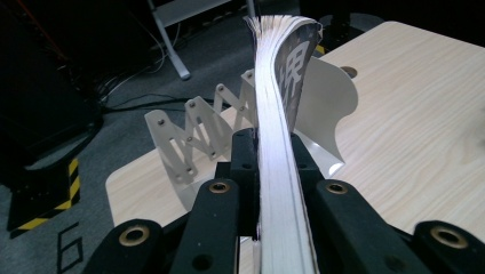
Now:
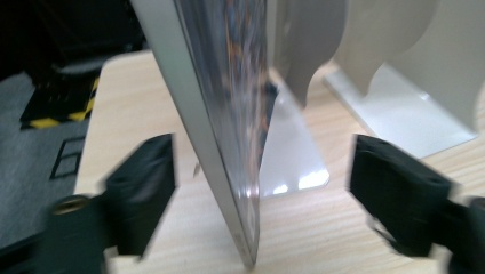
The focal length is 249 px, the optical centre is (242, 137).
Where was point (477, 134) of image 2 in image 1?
[344, 163]
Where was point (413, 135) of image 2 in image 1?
hidden
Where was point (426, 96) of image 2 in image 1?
[315, 143]
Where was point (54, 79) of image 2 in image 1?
[30, 179]
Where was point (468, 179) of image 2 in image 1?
hidden
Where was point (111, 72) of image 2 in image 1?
[113, 186]
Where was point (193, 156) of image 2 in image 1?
hidden
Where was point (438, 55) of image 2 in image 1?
[311, 123]
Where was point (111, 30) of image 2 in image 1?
[70, 116]
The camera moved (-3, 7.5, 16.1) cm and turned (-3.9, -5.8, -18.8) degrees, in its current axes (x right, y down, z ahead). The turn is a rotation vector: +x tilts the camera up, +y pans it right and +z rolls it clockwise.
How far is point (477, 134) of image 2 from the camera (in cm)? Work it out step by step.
Match in image 1: (344, 163)
Lens distortion: small
With the camera's turn undone = (344, 163) rotated by (3.9, 5.8, 18.8) degrees = (361, 184)
Parallax in x = 361 - 477 = -116 px
Pixels from centre = 361 - 242 = 119 px
Depth = (focal length × move right - pixels from centre × move ahead) / parallax = (249 × (-3) - 119 × 16.1) / (-116) = (-747 - 1915.9) / (-116) = -2662.9 / (-116) = 23.0 cm
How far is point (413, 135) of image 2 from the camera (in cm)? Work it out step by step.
Match in image 1: hidden, so can't triangulate
Depth ≈ 23.4 cm
